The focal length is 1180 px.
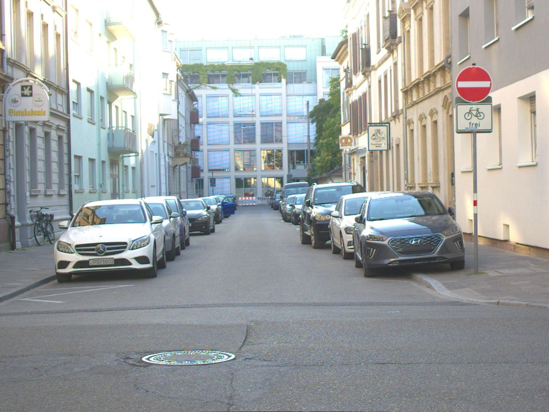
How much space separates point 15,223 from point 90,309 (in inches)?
599

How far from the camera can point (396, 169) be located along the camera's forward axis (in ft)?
161

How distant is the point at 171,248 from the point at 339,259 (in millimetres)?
5157

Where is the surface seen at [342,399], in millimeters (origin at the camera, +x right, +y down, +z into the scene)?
(469, 1322, 8094)

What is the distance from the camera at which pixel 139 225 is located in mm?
21967

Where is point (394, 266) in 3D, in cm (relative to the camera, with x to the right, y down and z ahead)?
(205, 102, 2000)

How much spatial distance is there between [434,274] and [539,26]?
17.6 feet

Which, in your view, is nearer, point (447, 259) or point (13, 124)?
point (447, 259)

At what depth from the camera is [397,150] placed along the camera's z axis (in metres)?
48.6

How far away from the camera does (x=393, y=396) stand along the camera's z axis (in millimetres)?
8252

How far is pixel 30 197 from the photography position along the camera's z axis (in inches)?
1302

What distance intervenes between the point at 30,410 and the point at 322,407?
1.95 meters

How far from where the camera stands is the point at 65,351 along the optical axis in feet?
35.1

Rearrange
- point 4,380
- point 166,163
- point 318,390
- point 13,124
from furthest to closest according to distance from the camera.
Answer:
point 166,163 > point 13,124 > point 4,380 > point 318,390

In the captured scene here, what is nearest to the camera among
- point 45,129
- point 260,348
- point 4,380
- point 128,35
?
point 4,380

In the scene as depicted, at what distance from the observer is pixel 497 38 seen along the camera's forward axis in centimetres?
2631

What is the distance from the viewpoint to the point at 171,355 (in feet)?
33.5

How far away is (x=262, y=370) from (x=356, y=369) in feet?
2.43

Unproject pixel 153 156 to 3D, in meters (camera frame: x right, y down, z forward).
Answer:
(-6.83, -2.78, 66.67)

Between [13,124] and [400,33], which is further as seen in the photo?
[400,33]

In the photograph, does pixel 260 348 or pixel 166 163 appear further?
pixel 166 163

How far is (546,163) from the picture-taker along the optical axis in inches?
906

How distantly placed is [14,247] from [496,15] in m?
13.2
